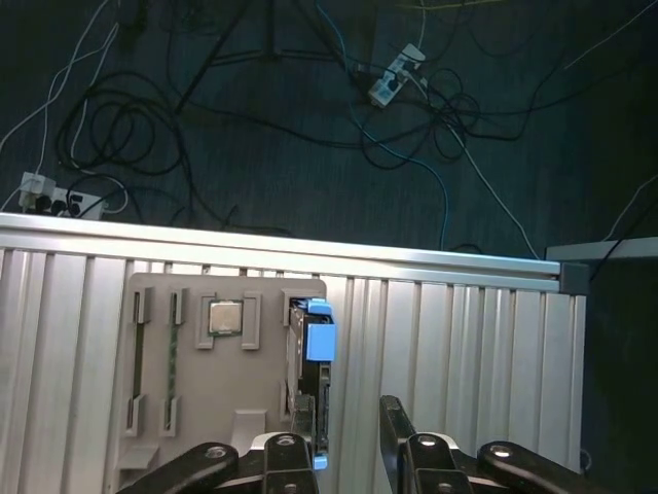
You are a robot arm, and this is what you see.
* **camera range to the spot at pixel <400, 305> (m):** 0.47
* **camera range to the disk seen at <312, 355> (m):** 0.29
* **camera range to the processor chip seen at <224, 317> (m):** 0.42
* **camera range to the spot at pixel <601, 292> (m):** 1.46
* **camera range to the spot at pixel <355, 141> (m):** 1.33
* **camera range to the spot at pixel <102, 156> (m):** 1.24
